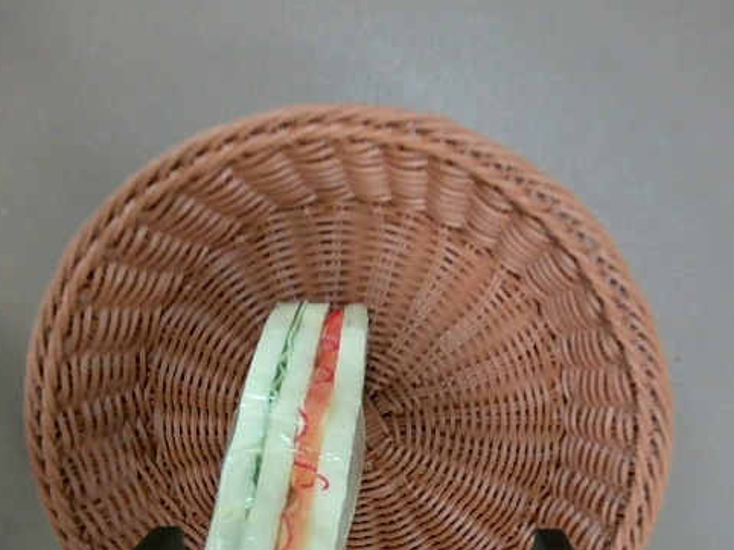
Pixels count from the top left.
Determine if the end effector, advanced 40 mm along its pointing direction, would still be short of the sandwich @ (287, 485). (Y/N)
Y

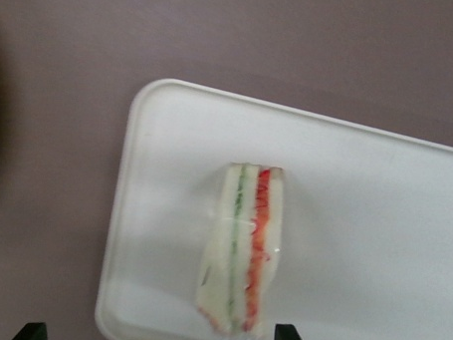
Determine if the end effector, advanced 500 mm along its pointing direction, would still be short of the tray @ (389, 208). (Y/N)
N

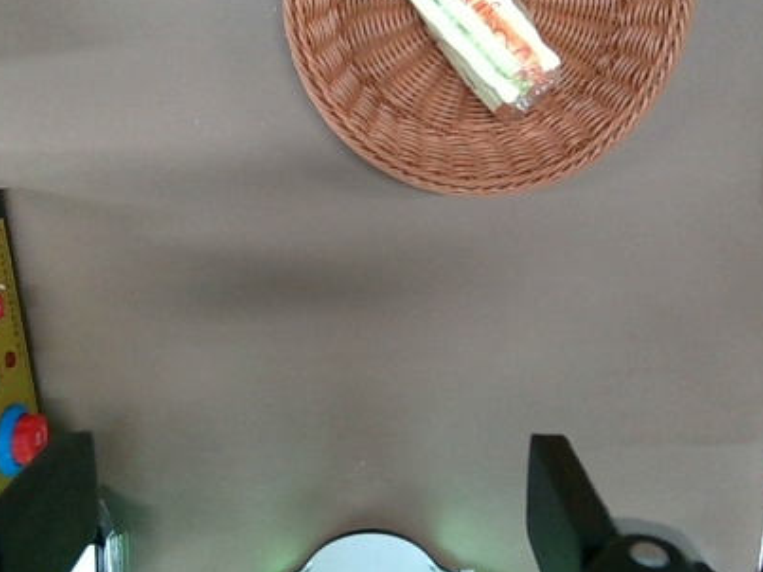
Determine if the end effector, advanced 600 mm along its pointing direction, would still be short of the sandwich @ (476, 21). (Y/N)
N

